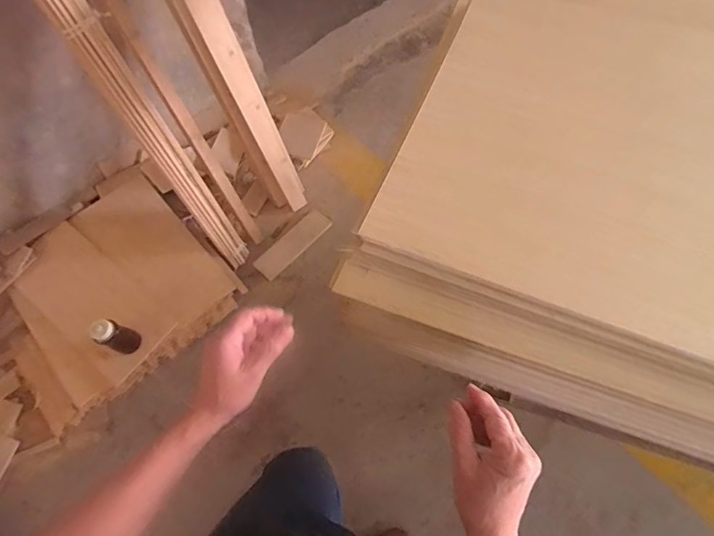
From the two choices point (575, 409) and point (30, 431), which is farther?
point (30, 431)

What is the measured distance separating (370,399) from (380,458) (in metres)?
0.18

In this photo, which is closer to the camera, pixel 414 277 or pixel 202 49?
pixel 414 277

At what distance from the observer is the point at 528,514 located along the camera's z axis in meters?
1.25

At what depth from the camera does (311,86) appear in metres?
2.11

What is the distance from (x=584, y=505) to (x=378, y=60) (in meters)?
1.96

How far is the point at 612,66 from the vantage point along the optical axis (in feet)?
2.05

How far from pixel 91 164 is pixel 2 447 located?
40.77 inches

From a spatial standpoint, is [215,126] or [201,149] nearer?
[201,149]

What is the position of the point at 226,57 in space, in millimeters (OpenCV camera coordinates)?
(-426, -689, 1482)

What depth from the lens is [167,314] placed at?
1.60 meters

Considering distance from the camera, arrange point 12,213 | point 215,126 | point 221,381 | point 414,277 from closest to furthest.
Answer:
point 221,381, point 414,277, point 12,213, point 215,126

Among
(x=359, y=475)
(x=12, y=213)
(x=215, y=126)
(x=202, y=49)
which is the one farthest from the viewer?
(x=215, y=126)

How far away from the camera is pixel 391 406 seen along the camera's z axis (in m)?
1.44

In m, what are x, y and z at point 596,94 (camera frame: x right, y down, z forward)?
(0.330, -0.238, 0.625)

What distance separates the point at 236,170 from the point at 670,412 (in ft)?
5.74

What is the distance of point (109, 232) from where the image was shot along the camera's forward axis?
1.75 m

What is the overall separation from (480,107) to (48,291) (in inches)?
66.16

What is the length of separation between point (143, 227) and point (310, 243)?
26.35 inches

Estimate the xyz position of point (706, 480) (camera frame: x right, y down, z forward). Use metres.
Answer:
(0.920, 0.559, 1.195)

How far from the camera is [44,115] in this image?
1559 mm

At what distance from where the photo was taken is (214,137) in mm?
1996

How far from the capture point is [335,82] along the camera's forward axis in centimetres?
211.7
